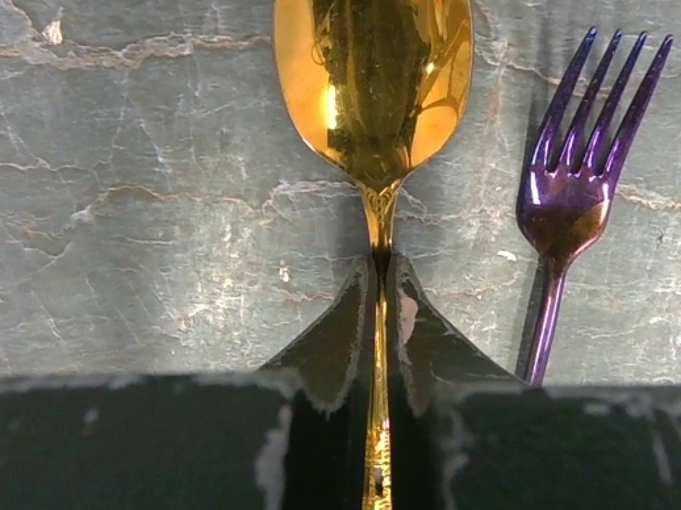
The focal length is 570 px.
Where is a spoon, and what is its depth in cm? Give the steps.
Location: (371, 4)
Edge pixels: (280, 79), (469, 79)
Size in the image = 469 − 280 = 189 px
Physical size ≈ 4.1 cm
Depth = focal length × physical size / size in the image = 570 × 4.1 / 189 = 12.4 cm
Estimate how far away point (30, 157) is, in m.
0.141
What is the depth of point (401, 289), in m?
0.114
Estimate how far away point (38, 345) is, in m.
0.159
